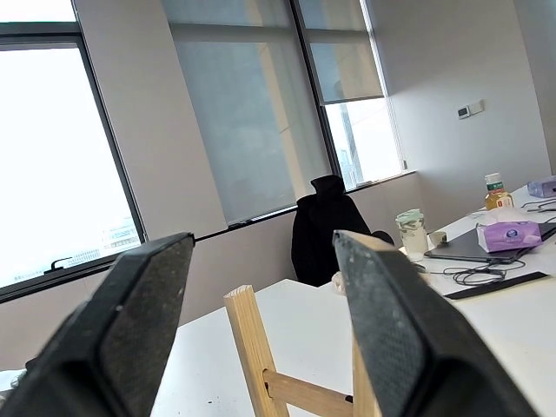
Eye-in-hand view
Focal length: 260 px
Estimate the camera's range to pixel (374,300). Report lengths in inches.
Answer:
2.9 inches
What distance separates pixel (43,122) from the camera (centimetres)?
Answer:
137.1 centimetres
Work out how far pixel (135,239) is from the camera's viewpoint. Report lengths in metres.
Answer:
1.515 metres
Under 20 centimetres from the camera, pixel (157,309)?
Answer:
Yes
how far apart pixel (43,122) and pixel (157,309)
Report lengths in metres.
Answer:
1.829 metres
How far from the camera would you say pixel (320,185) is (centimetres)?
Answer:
149.9 centimetres
